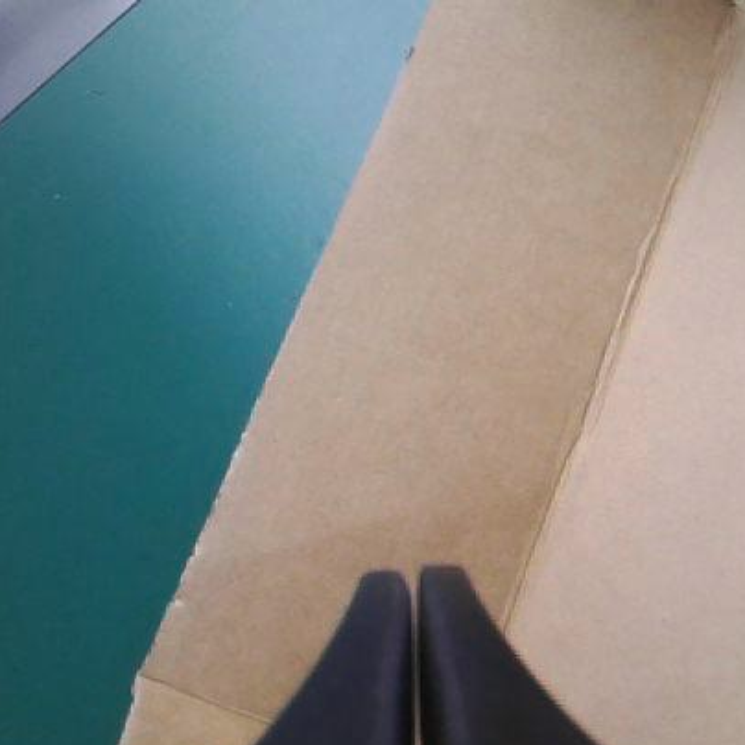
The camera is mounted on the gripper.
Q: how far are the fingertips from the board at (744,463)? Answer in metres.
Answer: 0.184
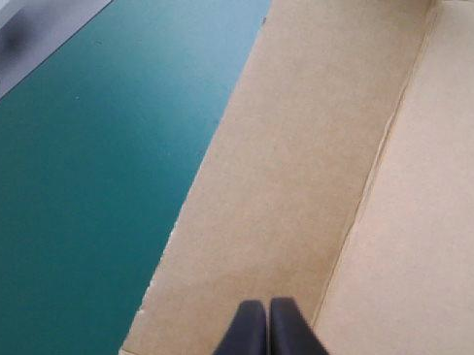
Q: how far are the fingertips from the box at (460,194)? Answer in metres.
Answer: 0.198
